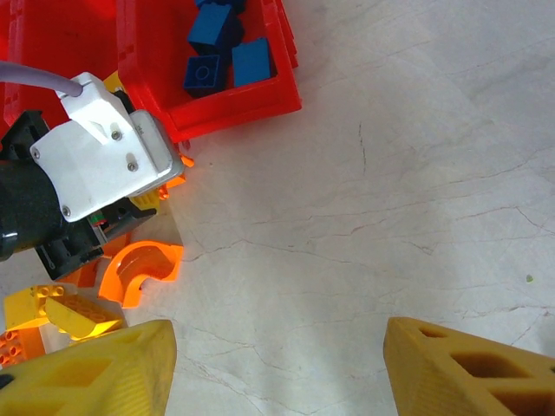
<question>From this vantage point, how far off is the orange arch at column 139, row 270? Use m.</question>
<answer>approximately 0.302 meters</answer>
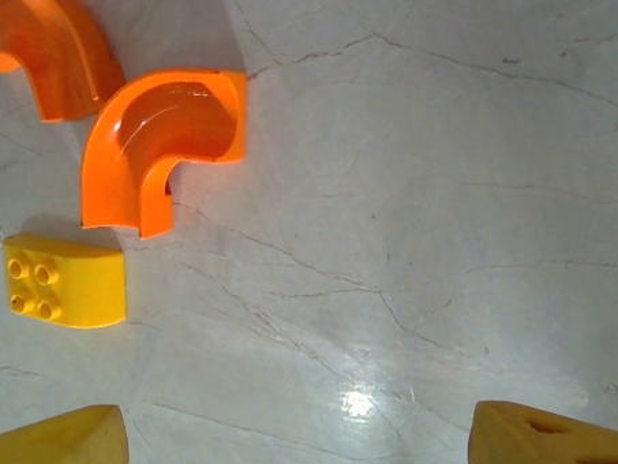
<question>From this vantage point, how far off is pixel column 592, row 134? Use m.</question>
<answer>approximately 0.157 meters</answer>
